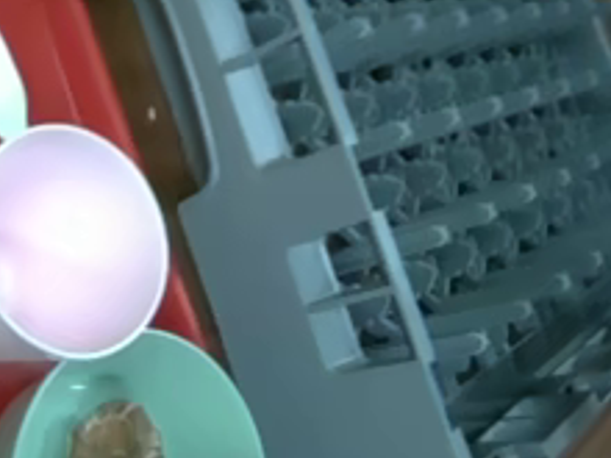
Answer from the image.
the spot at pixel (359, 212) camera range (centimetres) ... 38.4
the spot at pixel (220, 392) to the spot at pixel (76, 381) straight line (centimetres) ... 5.7
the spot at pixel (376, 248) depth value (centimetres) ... 38.5
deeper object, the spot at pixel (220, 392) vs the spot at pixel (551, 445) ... spot at pixel (551, 445)
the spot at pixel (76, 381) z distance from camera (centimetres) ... 35.2
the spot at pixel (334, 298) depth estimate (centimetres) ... 40.4
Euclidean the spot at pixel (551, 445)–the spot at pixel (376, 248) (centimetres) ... 13.3
